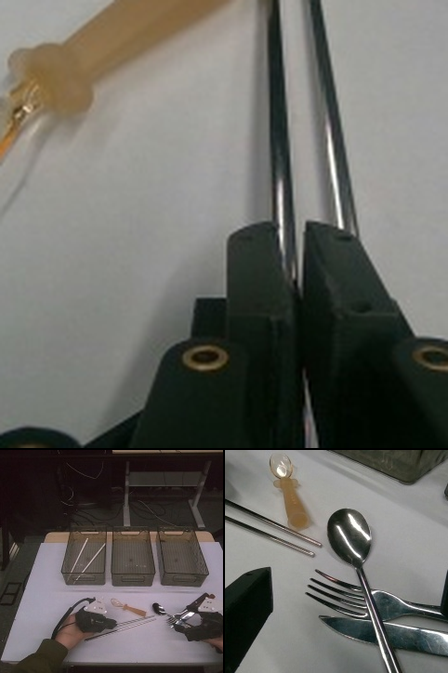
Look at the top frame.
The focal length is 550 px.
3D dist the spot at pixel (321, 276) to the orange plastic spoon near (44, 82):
8 centimeters.
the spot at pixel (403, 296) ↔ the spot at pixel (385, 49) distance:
8 centimeters.
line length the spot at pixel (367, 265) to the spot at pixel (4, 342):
7 centimeters.
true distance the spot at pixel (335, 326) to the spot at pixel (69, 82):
9 centimeters.
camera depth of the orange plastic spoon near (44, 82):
13 centimeters.
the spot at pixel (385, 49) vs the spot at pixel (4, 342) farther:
The spot at pixel (385, 49).
